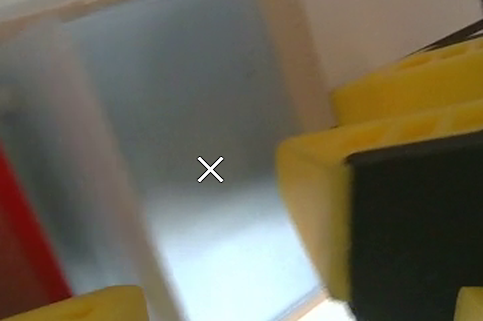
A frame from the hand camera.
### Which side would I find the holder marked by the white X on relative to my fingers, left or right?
I'm going with left.

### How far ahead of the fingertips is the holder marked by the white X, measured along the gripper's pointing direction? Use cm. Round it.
The holder marked by the white X is 5 centimeters ahead.

